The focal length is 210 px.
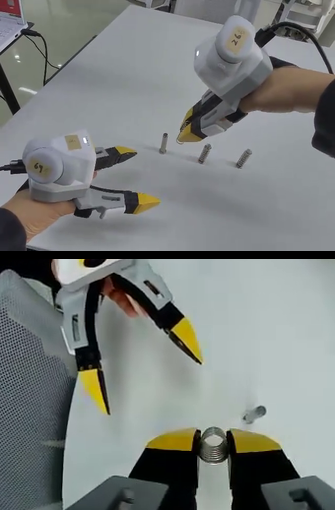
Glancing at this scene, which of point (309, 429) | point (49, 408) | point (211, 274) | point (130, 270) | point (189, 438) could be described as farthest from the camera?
point (211, 274)

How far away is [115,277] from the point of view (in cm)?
18.9

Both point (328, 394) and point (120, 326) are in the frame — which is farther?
point (120, 326)

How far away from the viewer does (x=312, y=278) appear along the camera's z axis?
29.4 centimetres

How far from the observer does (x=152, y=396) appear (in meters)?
0.27

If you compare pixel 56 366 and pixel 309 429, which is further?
pixel 56 366

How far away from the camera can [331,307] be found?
0.27 meters

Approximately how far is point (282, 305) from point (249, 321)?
0.07 m

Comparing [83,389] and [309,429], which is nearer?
[309,429]

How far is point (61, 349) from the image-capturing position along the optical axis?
28.2 cm

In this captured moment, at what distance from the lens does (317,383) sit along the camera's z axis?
0.24m

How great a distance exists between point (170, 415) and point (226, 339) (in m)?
0.13

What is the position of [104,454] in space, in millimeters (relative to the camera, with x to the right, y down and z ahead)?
(-84, 92, 252)

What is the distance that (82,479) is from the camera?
24.3cm

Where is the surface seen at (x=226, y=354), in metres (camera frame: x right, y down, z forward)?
(0.081, -0.040, 0.275)

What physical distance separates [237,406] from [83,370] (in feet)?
0.60

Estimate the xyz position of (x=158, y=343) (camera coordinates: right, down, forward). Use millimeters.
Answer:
(-14, -57, 293)

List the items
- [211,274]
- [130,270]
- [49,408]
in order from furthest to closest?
1. [211,274]
2. [49,408]
3. [130,270]

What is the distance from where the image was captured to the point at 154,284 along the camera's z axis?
0.19m

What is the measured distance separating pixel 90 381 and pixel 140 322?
0.15m

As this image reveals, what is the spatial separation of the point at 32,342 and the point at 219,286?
30.7 cm

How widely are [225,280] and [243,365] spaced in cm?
16.2

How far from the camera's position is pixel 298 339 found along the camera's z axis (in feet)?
0.88
